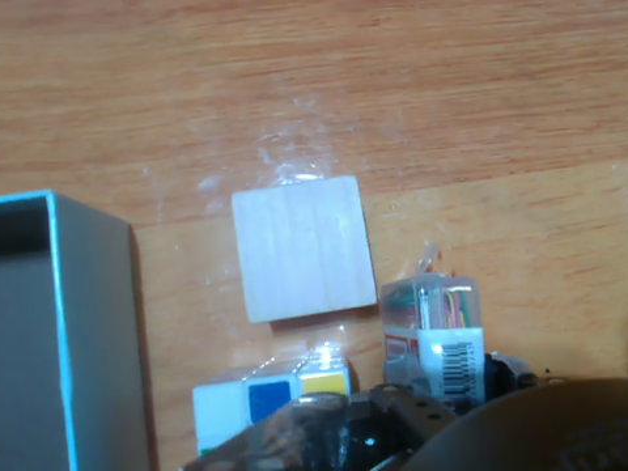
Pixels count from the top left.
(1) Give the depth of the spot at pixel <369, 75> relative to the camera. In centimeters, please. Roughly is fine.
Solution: 28cm
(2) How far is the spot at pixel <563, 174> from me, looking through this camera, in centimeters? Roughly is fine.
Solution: 27cm
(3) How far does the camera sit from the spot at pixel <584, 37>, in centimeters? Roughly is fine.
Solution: 28cm
